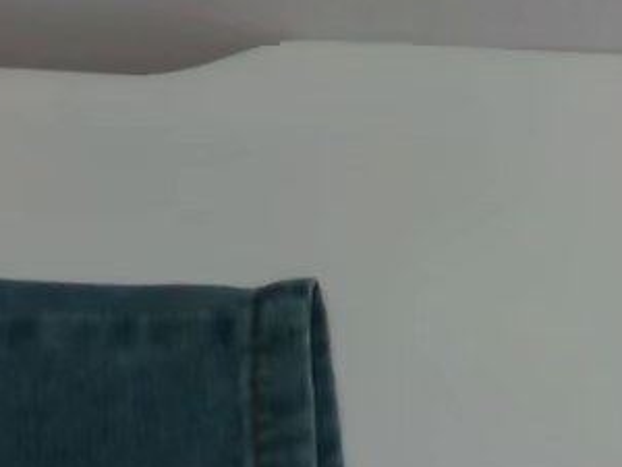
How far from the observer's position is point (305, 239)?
0.387m

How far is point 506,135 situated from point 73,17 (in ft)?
0.507

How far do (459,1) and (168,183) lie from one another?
0.117 m

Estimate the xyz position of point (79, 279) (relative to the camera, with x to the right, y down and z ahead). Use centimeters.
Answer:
(-6.7, 1.4, 37.7)

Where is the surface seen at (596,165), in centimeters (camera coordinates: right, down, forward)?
(9.4, -2.3, 40.7)

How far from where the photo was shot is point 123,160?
0.411 metres

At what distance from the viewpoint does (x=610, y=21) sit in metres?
0.430

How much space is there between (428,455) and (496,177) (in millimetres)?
110

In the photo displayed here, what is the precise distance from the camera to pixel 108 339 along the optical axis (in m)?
0.358

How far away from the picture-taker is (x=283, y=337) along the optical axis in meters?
0.354

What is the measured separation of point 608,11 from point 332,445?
0.620 feet

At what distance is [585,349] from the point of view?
0.355 m

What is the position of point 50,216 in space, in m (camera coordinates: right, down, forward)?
(-0.079, -0.005, 0.394)

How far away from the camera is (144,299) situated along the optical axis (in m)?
0.369

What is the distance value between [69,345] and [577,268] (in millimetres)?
150

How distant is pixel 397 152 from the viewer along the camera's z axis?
0.412m

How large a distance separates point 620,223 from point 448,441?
0.100 meters

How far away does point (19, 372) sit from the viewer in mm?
351
